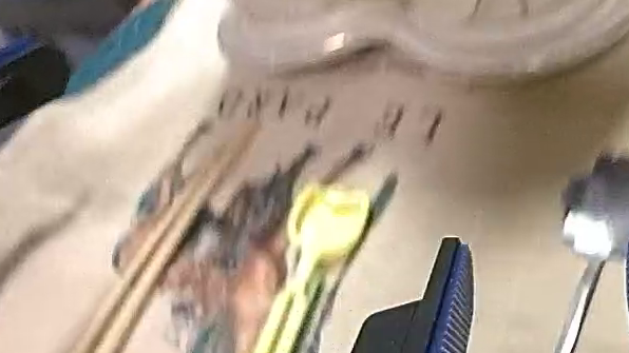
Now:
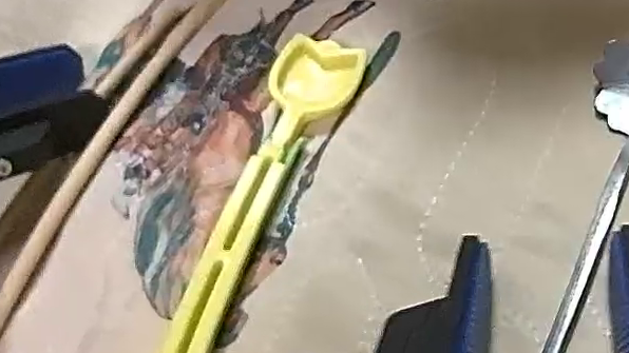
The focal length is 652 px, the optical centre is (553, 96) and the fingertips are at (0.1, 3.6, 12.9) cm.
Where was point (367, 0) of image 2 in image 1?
[367, 145]
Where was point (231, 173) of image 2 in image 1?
[263, 307]
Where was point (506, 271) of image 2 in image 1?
out of view
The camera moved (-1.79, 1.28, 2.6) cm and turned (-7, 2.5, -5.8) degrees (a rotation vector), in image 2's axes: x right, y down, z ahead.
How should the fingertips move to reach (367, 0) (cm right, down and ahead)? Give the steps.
Match in image 1: (367, 145)
Lens distortion: too large to triangulate
Depth by eye ≈ 18.9 cm
Right of the camera ≈ -5.6 cm
Down from the camera ≈ -2.9 cm
Offset = (right, down, depth) - fingertips = (-5.6, -2.9, 18.9) - (0.1, 3.6, 12.9) = (-5.7, -6.5, 6.0) cm
Between the fingers? no
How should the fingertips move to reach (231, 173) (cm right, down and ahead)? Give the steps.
Match in image 1: (263, 307)
Lens distortion: too large to triangulate
Depth by eye ≈ 15.0 cm
Right of the camera ≈ -8.1 cm
Down from the camera ≈ 1.9 cm
Offset = (right, down, depth) - fingertips = (-8.1, 1.9, 15.0) - (0.1, 3.6, 12.9) = (-8.2, -1.7, 2.1) cm
Between the fingers? no
